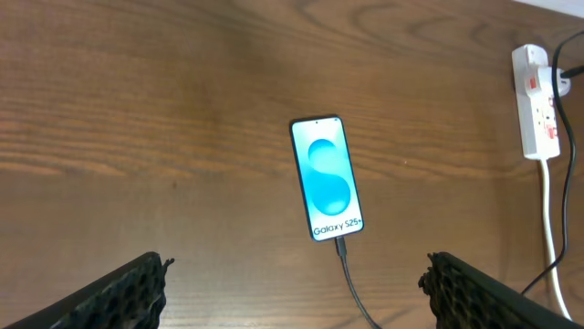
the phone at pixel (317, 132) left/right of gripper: right
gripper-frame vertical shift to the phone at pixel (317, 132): down by 64 mm
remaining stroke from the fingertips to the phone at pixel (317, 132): 302 mm
